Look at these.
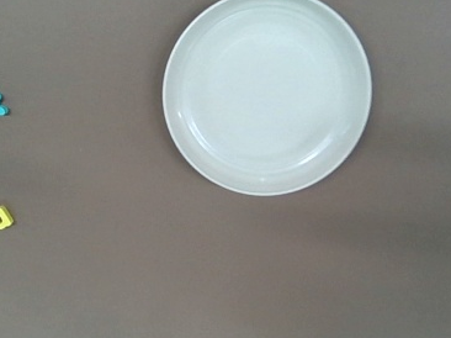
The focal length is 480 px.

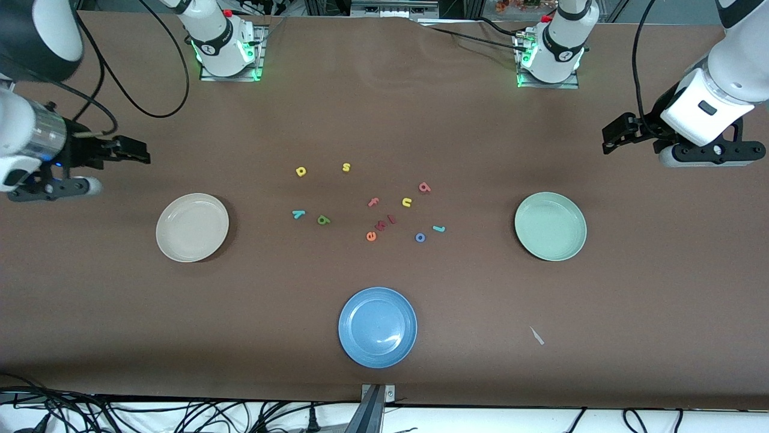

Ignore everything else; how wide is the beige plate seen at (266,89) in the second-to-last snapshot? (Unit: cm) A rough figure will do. I'd put it at 20 cm.
